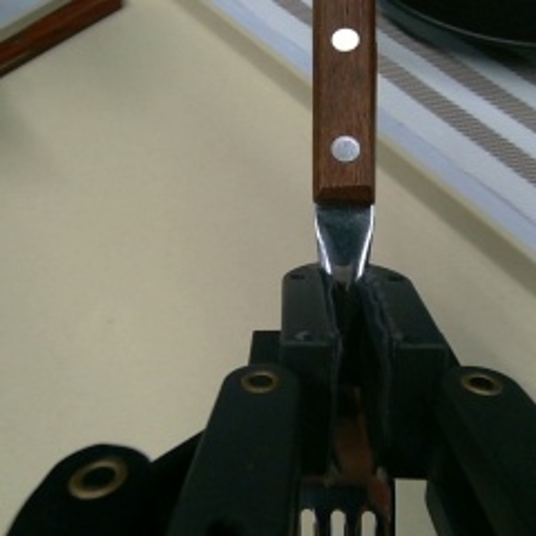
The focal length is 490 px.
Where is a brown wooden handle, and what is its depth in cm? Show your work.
Pixel: (345, 70)
Edges: (313, 102), (374, 102)
Size in pixels = 374 − 313 = 61 px
Real size ≈ 1.1 cm
Depth = focal length × real size / size in pixels = 490 × 1.1 / 61 = 8.8 cm
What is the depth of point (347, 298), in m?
0.093
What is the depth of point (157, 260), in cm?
20.1
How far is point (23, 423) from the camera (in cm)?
17.8
